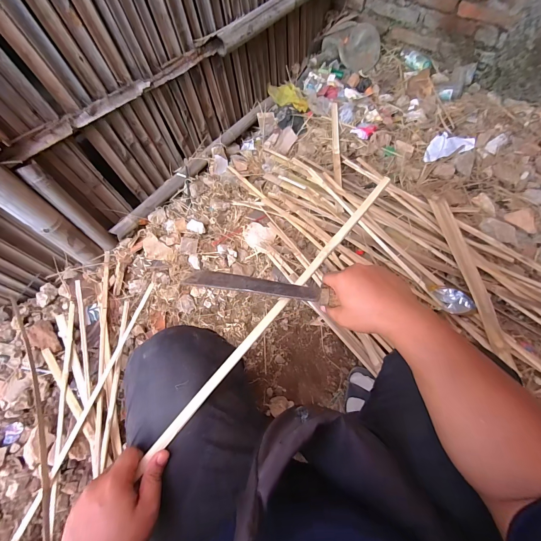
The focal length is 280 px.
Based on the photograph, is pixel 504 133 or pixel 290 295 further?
pixel 504 133

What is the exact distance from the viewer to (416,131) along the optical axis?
1080 mm

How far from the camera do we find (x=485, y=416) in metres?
0.27

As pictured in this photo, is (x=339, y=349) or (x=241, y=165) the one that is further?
(x=241, y=165)

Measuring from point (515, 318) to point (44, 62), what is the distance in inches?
52.06

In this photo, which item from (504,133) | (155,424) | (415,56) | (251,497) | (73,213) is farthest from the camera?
(415,56)

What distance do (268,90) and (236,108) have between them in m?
0.19

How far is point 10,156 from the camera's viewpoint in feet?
2.07

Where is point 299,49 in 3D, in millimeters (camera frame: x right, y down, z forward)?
(125, -964, 1229)

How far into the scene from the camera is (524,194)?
0.91 meters

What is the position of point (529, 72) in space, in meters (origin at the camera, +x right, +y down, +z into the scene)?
(0.953, -0.727, 1.037)

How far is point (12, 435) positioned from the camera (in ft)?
2.33

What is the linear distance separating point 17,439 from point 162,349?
2.128 ft

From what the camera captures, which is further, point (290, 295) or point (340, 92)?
point (340, 92)

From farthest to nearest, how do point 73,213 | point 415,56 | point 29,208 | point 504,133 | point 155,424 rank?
point 415,56 > point 504,133 > point 73,213 > point 29,208 > point 155,424

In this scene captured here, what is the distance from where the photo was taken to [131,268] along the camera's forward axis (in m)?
0.87

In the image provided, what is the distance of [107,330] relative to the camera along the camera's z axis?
0.81 m

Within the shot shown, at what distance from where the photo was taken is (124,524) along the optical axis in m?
0.29

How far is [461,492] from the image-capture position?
0.31 meters

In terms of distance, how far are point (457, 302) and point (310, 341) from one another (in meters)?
0.41

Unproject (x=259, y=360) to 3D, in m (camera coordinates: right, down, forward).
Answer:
(-0.030, 0.256, 0.805)

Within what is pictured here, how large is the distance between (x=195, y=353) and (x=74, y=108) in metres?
0.70

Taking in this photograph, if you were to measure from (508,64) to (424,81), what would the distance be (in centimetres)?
28.0
